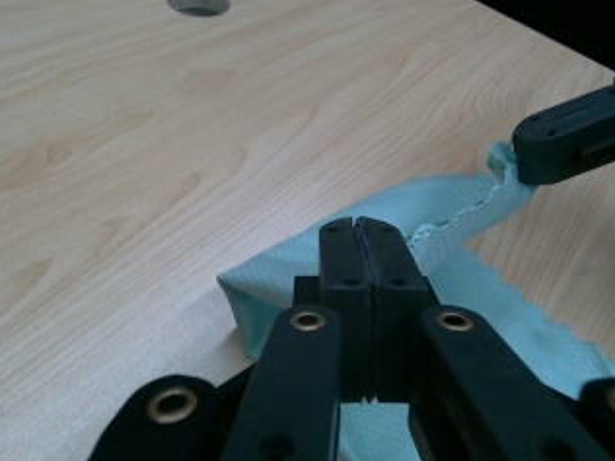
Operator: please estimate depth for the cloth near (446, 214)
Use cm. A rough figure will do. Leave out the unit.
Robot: 15
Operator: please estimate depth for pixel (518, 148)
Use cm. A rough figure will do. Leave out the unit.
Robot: 16
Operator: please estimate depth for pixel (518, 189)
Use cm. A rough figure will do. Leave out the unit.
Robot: 16
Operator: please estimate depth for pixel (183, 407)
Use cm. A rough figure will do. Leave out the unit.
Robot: 6
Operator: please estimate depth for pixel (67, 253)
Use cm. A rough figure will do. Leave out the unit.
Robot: 19
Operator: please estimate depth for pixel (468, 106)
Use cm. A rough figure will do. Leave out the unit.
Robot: 32
